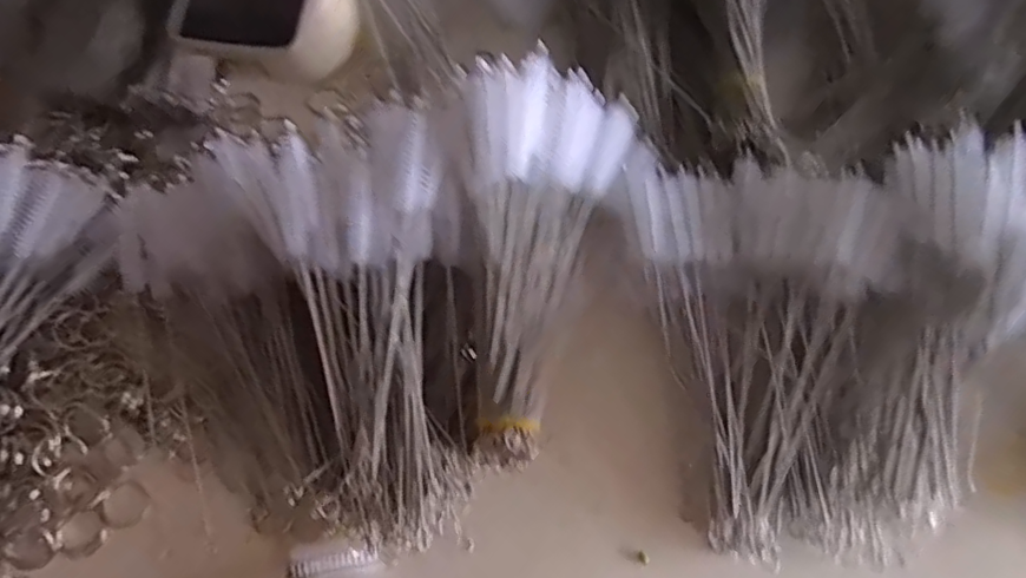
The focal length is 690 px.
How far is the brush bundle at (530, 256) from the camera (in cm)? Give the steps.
Edges: (595, 89), (478, 450)
Physical span ~ 20.3 cm
Span in pixels = sqrt((595 - 478)**2 + (450 - 89)**2) = 379 px
Distance from the camera = focal length * physical span / span in pixels = 690 * 20.3 / 379 = 37.0 cm
